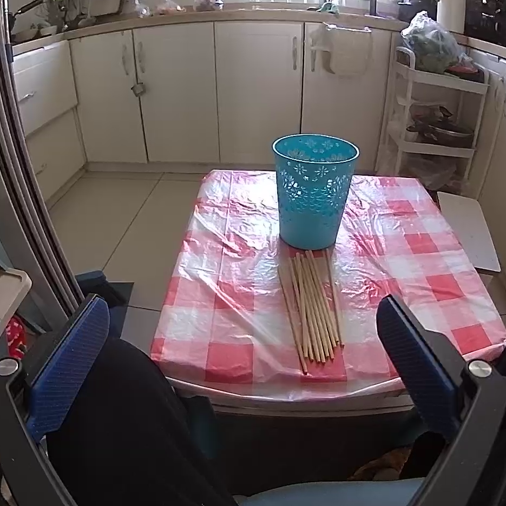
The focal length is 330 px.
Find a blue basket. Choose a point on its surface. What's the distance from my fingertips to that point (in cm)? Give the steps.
Where the fingertips would meet: pixel (240, 290), depth ≈ 13.1 cm
Blue basket: pixel (313, 165), depth ≈ 44.8 cm
Ahead = object depth - fingertip depth = 44.8 - 13.1 = 31.7 cm
Right of the fingertips ≈ 10.0 cm
Down from the fingertips ≈ -8.6 cm
Distance = √(ahead² + right² + down²) = √(31.7² + 10.0² + (-8.6)²) = 34.3 cm
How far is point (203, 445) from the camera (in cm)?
52.7
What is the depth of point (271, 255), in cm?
52.8
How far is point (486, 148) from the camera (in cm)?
104.1
